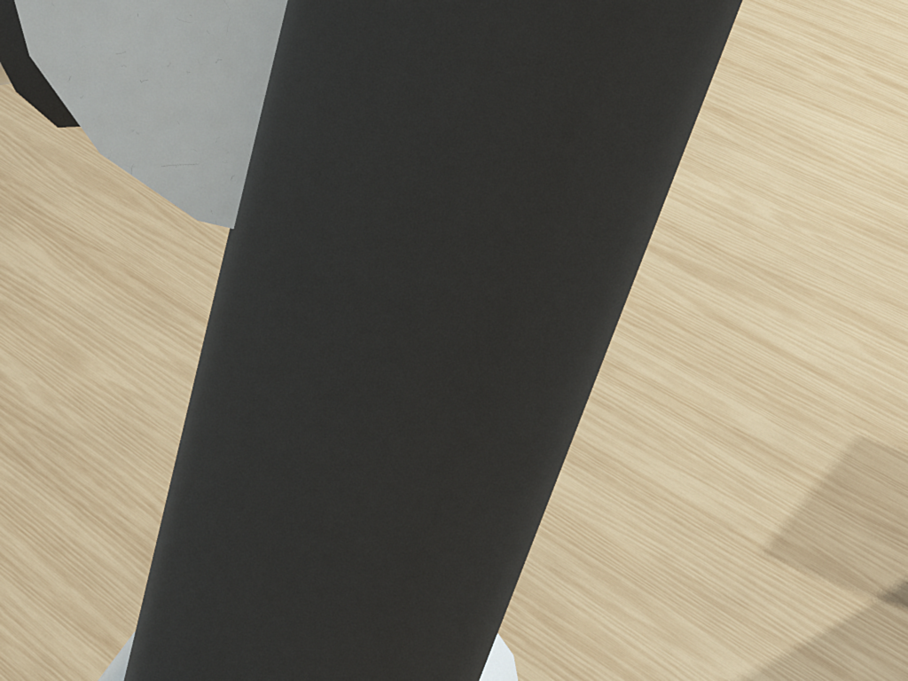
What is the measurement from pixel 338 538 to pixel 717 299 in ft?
2.084

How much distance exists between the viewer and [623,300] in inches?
14.72

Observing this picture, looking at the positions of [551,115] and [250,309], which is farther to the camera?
[250,309]

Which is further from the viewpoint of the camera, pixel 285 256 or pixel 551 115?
pixel 285 256

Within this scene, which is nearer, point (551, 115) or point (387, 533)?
point (551, 115)

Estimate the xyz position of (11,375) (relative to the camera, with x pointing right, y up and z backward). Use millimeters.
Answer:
(-201, -16, -913)

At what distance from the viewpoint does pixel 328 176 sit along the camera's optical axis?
346 mm

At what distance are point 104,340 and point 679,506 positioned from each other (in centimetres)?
28.3

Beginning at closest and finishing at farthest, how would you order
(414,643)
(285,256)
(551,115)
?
(551,115), (285,256), (414,643)

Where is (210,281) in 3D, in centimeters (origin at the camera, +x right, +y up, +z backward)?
(-12.0, 2.9, -99.0)

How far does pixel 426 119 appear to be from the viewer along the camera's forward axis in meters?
0.331

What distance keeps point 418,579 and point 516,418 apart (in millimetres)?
42

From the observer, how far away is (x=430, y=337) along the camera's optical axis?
1.165 feet

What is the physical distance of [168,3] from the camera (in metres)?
0.364

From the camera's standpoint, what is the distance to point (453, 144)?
1.088ft

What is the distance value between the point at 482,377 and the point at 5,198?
0.735 meters

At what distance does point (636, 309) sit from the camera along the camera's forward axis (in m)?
0.986

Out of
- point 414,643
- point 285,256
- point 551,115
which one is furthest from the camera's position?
point 414,643

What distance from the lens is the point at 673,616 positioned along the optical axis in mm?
792

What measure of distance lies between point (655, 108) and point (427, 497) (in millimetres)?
89

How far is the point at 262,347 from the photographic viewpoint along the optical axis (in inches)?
14.71

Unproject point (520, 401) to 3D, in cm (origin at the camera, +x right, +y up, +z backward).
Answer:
(1.2, -1.1, -37.0)

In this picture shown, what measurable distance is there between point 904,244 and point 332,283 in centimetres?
74.6
